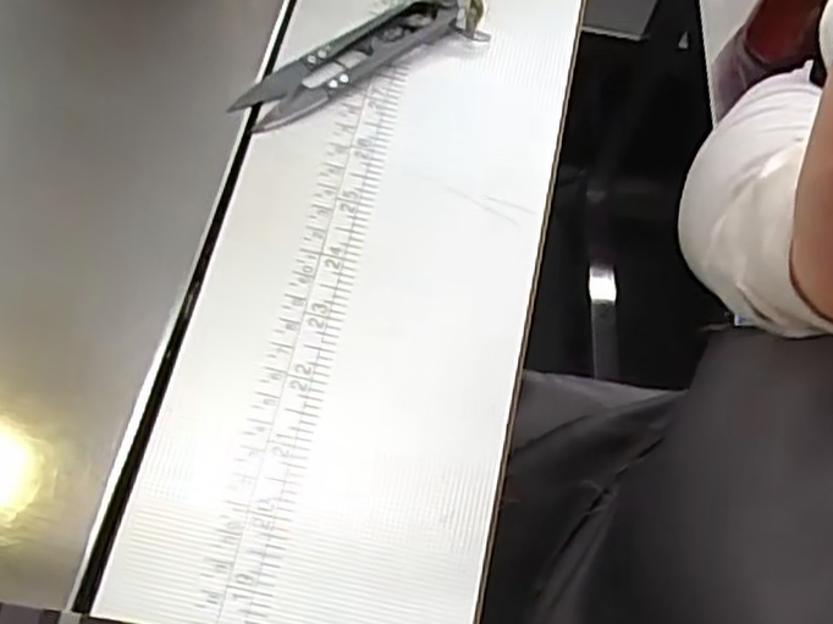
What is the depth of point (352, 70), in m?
0.338
